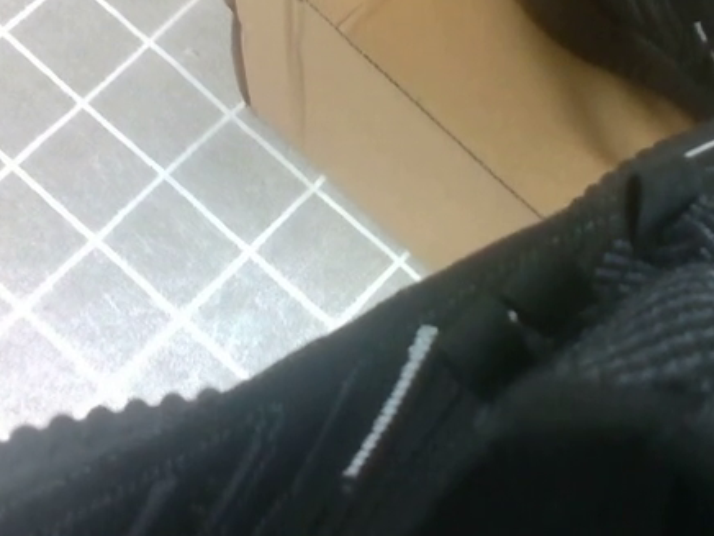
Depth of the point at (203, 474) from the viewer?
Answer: 13.2 centimetres.
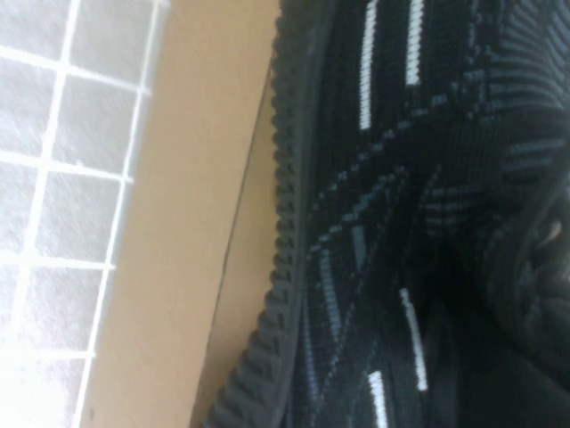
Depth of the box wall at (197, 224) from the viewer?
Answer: 20.0 centimetres.
